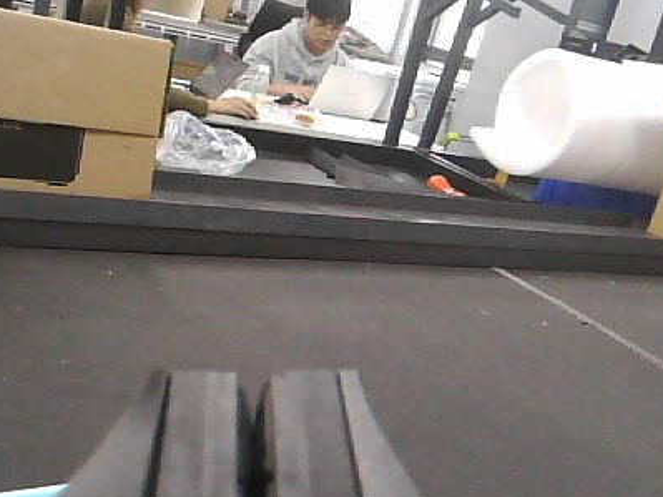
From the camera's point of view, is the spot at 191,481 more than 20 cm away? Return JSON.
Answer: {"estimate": false}
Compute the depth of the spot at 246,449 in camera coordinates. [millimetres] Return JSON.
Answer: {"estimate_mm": 95}
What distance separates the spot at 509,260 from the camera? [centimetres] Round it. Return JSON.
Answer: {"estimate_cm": 158}
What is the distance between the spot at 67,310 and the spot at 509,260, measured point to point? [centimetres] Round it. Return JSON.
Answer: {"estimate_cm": 91}
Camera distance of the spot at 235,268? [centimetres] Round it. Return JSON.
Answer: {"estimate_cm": 119}
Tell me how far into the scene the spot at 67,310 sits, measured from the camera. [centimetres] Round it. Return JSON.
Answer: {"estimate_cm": 92}
